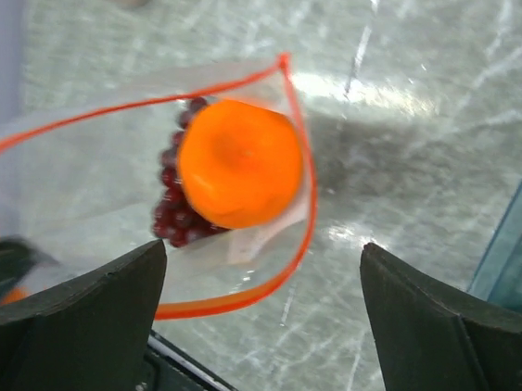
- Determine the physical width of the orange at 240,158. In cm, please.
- 7.7 centimeters
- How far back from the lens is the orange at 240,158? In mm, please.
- 219 millimeters
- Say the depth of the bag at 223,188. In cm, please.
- 21.2 centimeters
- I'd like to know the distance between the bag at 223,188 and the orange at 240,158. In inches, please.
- 0.8 inches
